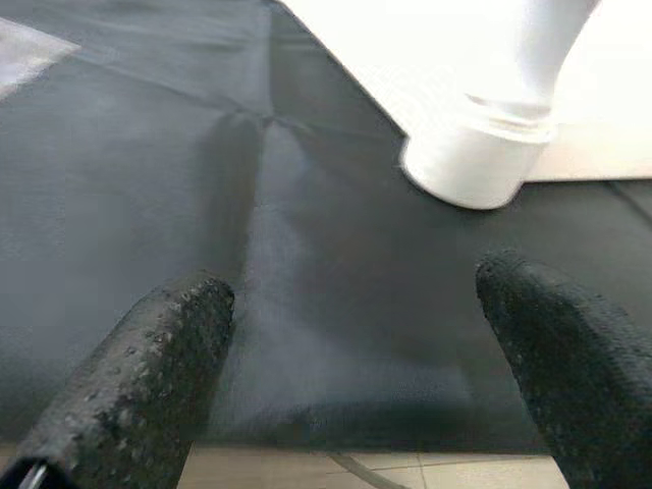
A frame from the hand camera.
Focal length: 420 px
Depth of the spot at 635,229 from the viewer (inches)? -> 8.5 inches
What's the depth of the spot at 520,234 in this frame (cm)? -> 18.7 centimeters
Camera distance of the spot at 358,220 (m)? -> 0.173 meters
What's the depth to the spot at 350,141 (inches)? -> 8.8 inches
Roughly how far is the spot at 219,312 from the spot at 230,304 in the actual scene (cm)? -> 0.8 centimeters
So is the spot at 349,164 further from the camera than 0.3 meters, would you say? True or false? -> false
